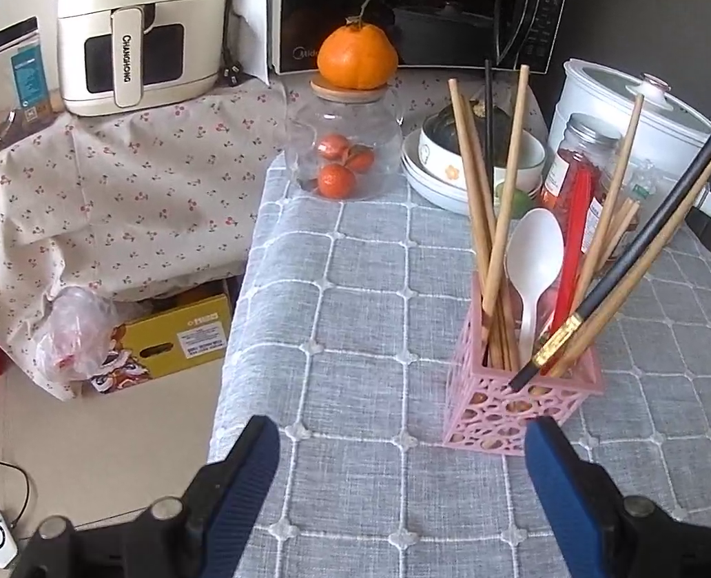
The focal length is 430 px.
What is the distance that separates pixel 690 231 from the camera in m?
0.491

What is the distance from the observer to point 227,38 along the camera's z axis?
19.19 inches

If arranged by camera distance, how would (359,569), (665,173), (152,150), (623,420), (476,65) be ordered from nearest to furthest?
(359,569) < (623,420) < (665,173) < (152,150) < (476,65)

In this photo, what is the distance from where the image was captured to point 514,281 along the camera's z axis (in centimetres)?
23.8

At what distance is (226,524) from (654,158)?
48.2cm

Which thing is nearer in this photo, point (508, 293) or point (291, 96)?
point (508, 293)

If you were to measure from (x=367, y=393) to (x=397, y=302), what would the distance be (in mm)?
95

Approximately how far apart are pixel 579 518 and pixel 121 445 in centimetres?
66.7

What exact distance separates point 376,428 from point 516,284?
0.437ft

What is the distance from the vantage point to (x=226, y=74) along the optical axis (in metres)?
0.513

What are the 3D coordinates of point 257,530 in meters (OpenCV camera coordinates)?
(-0.062, 0.142, 0.219)

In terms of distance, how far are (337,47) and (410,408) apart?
33.2 centimetres

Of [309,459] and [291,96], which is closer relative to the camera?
[309,459]

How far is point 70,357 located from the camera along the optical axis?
0.443 meters

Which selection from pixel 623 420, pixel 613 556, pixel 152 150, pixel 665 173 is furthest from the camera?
pixel 152 150

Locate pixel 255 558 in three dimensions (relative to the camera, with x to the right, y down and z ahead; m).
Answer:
(-0.063, 0.155, 0.206)

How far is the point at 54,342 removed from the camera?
0.427 metres

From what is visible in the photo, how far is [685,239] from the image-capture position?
475mm

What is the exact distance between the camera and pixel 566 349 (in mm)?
217

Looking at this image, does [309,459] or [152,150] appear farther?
[152,150]

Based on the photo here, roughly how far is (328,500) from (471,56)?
0.594 metres

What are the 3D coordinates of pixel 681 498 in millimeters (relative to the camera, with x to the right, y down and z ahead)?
(248, 160, 224)

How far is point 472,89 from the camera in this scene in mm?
606
